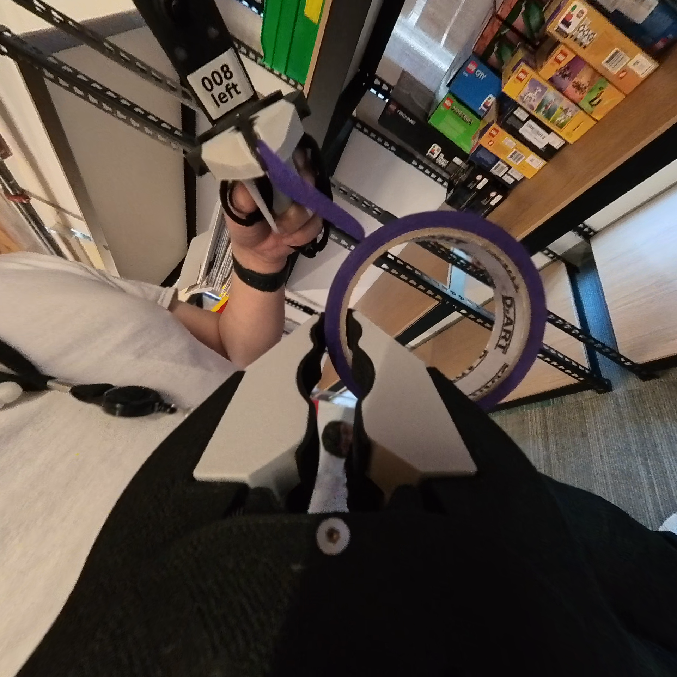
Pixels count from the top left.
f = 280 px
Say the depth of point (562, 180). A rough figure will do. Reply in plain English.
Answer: Close to 57 centimeters.
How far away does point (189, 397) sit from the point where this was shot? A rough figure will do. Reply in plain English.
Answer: Looks like 27 centimeters.
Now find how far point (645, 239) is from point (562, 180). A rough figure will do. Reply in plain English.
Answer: roughly 68 centimeters
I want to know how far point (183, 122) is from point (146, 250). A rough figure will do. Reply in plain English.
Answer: About 57 centimeters apart.
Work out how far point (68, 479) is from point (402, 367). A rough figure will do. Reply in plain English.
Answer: That's roughly 28 centimeters.
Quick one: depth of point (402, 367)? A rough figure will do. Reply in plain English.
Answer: The camera is 10 centimeters from point (402, 367).
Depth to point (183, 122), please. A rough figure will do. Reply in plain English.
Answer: I'd say 119 centimeters.
